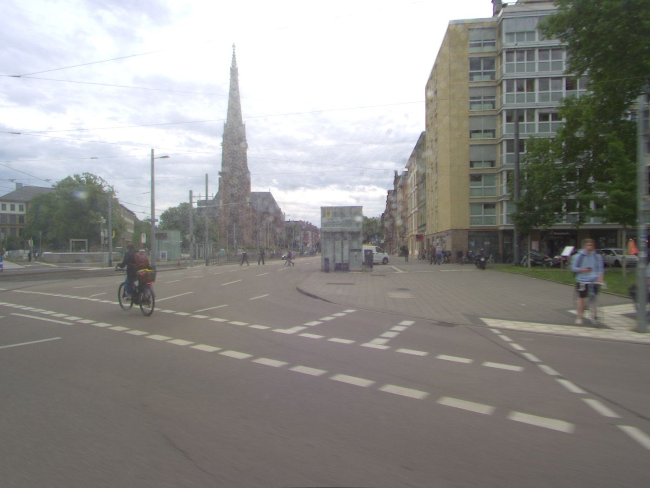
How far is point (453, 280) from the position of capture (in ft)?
62.3

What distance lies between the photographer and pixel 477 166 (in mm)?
39059

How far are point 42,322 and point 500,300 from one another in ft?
39.9

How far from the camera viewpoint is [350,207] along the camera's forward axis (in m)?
27.1

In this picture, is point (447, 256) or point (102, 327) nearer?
point (102, 327)

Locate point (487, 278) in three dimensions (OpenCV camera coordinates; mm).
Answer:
(7848, 1624, 19213)

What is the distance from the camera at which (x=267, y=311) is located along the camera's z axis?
10.4 metres

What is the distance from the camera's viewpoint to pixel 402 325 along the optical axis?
347 inches

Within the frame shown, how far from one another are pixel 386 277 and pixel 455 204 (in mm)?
19490

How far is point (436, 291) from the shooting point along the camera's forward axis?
14908 millimetres

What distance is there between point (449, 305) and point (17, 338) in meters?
10.2

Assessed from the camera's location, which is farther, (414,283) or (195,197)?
(195,197)

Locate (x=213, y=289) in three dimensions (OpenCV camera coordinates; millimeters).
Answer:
(-4457, 1749, 15993)

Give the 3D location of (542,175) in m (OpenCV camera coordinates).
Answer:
(14.84, -4.50, 27.19)

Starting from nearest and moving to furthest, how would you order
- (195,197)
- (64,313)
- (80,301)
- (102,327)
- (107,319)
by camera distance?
(102,327), (107,319), (64,313), (80,301), (195,197)

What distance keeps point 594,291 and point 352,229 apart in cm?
1879

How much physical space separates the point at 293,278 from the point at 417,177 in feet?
158

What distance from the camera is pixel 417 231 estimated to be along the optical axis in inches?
2576

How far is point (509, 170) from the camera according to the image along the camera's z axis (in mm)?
37092

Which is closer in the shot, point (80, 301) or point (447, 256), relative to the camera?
point (80, 301)

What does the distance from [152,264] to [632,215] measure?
1813 cm

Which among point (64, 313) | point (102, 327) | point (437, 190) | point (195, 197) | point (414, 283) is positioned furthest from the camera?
point (437, 190)

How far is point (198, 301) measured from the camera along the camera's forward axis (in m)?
12.0
